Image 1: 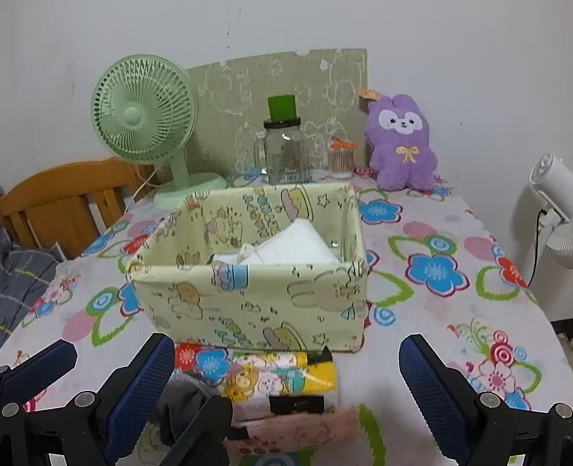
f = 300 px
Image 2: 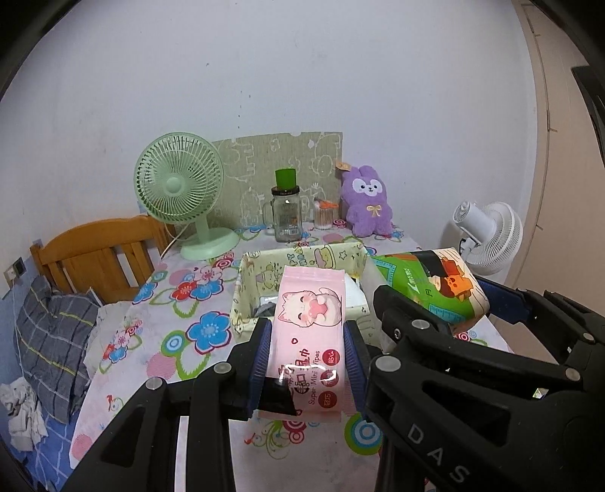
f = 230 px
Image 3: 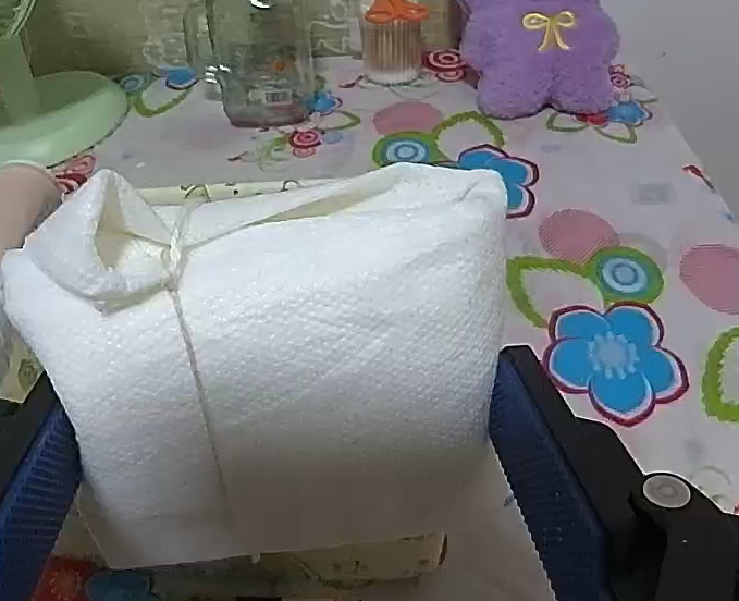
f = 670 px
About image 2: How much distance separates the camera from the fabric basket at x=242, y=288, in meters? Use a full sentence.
Looking through the camera, the fabric basket at x=242, y=288 is about 0.303 metres away.
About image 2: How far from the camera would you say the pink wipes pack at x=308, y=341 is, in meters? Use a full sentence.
From where the picture was taken, the pink wipes pack at x=308, y=341 is about 0.113 metres away.
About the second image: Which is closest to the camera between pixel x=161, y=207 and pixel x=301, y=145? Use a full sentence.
Of pixel x=161, y=207 and pixel x=301, y=145, the one in front from the camera's view is pixel x=161, y=207.
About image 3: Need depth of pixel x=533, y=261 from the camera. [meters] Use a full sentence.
The distance between the lens and pixel x=533, y=261 is 0.404 metres.
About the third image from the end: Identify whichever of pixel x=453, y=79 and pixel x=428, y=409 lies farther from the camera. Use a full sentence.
Of pixel x=453, y=79 and pixel x=428, y=409, the one sitting further away is pixel x=453, y=79.
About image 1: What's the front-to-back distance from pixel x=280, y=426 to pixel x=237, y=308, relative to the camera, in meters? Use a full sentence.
Along the optical axis, pixel x=237, y=308 lies beyond pixel x=280, y=426 by 0.066 metres.
